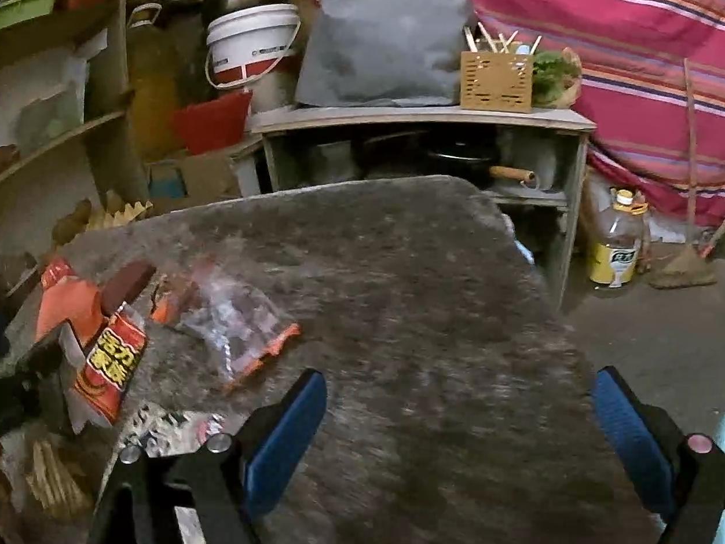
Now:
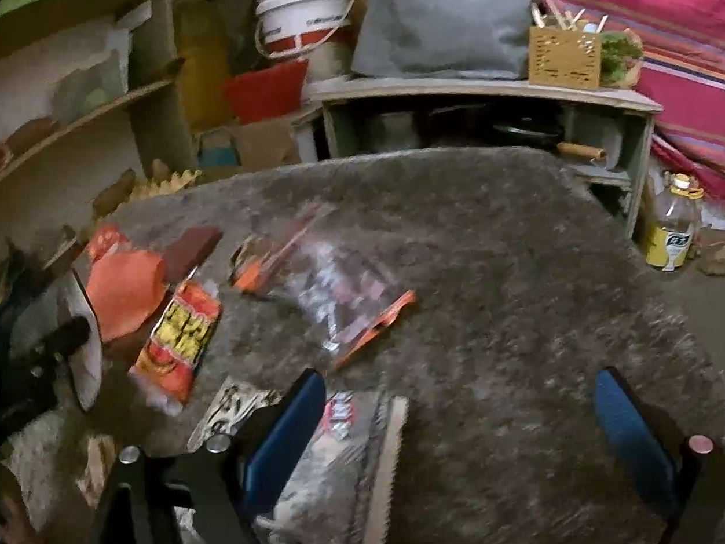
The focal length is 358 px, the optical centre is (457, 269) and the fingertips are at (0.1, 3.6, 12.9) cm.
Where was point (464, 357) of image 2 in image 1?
[333, 385]
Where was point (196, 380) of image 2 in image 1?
[123, 401]
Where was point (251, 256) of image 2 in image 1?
[166, 292]
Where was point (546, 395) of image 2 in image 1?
[401, 423]
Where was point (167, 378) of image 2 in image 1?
[99, 399]
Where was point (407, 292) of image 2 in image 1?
[292, 325]
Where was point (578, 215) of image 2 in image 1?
[474, 242]
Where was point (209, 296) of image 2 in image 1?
[136, 328]
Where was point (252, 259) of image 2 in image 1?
[167, 294]
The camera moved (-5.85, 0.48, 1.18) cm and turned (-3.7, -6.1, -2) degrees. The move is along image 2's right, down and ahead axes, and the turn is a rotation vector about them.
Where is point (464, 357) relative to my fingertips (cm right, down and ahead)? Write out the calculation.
Match in image 1: (333, 385)
Lens distortion: too large to triangulate
Depth by eye ≈ 19.3 cm
Right of the camera ≈ 0.4 cm
Down from the camera ≈ 4.9 cm
Offset = (right, down, depth) - fingertips = (0.4, 4.9, 19.3) - (0.1, 3.6, 12.9) = (0.3, 1.3, 6.4) cm
Would the fingertips close on that exact spot? no
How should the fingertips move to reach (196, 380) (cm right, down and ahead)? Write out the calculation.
Match in image 1: (123, 401)
Lens distortion: too large to triangulate
Depth by eye ≈ 17.6 cm
Right of the camera ≈ -16.8 cm
Down from the camera ≈ 7.1 cm
Offset = (right, down, depth) - fingertips = (-16.8, 7.1, 17.6) - (0.1, 3.6, 12.9) = (-16.9, 3.5, 4.7) cm
Would the fingertips close on that exact spot? no
